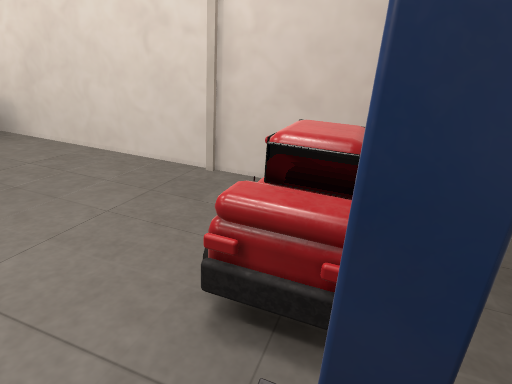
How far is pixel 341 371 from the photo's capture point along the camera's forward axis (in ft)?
2.01

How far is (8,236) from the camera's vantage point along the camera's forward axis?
7.800ft

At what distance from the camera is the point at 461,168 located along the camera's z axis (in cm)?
43.3

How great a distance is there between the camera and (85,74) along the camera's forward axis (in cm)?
446.6

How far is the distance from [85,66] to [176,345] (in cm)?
426.0

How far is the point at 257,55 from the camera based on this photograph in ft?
11.63

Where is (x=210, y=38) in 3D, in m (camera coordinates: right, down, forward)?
(-0.508, -1.715, 3.591)

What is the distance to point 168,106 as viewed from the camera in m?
4.15

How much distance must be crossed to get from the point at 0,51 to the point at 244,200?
5.57 metres

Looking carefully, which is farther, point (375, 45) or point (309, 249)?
point (375, 45)

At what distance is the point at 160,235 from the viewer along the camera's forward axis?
8.305 feet

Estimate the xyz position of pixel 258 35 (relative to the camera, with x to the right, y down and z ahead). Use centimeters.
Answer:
(2.7, -169.1, 347.3)

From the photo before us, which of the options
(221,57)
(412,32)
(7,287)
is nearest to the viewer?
(412,32)

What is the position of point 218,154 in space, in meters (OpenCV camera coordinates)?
(-0.480, -0.480, 4.116)

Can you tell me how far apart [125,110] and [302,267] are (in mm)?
3861

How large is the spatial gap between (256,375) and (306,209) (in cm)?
77.4

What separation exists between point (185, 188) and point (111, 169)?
1121mm

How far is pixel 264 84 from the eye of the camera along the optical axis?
11.874 ft

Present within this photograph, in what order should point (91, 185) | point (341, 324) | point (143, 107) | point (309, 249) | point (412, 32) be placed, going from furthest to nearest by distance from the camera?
1. point (143, 107)
2. point (91, 185)
3. point (309, 249)
4. point (341, 324)
5. point (412, 32)

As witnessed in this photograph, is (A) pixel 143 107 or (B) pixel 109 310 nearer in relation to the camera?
(B) pixel 109 310

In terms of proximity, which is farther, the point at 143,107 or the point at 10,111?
the point at 10,111

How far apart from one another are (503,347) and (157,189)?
3.04m

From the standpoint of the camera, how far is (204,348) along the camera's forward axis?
155.4 centimetres
